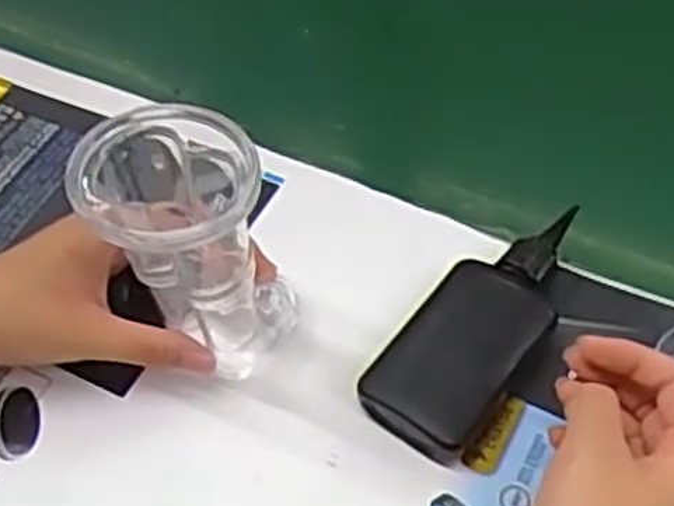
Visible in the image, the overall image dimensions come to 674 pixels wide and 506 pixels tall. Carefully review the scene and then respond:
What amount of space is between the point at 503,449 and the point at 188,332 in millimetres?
150

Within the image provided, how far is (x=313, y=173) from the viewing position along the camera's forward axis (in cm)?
53.6

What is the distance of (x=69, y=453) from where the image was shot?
1.474 feet

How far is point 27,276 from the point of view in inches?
16.96

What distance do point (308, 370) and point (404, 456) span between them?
0.06 m

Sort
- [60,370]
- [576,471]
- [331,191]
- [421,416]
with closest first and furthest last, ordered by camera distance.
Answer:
[576,471] → [421,416] → [60,370] → [331,191]

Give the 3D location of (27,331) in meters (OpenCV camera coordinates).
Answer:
(-0.134, 0.034, 0.436)

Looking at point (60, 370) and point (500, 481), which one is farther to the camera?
point (60, 370)

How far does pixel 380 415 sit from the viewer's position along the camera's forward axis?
43.7cm

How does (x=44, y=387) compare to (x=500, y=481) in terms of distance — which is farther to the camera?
(x=44, y=387)

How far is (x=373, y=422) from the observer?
44.5cm

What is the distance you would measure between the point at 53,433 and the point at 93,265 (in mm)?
82

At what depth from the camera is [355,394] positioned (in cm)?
45.1

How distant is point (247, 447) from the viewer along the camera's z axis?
443 mm

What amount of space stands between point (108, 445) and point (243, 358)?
7.1cm

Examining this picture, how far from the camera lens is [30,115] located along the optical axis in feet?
1.90

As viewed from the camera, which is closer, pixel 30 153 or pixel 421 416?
pixel 421 416

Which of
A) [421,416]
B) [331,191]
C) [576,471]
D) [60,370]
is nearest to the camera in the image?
[576,471]

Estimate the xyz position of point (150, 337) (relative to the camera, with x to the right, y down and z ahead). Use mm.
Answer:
(-82, 37, 442)

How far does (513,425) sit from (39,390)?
8.70 inches

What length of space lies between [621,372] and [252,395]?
0.17 m

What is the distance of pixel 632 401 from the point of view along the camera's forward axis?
1.305ft

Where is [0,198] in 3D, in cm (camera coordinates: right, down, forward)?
(-18.1, -2.9, 54.2)
